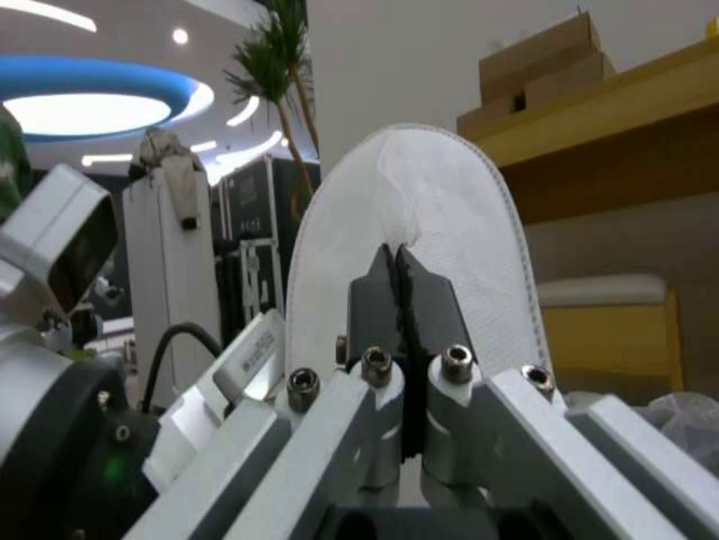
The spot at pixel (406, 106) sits 1832 mm from the camera.
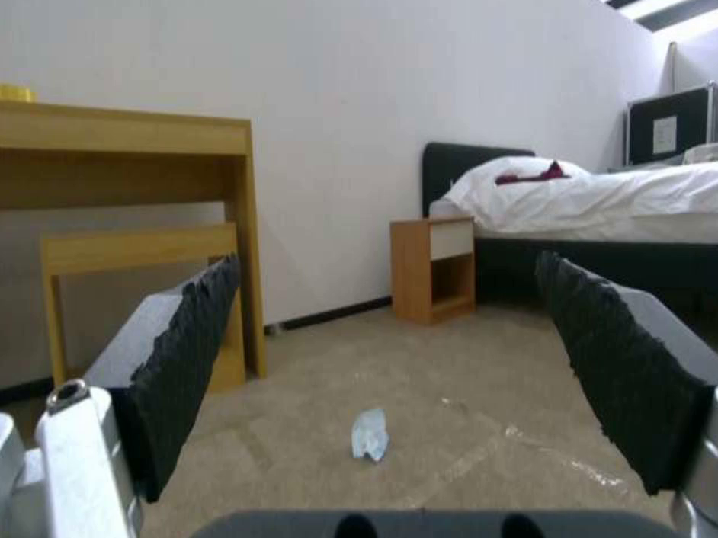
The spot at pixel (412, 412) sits 1202 mm from the camera.
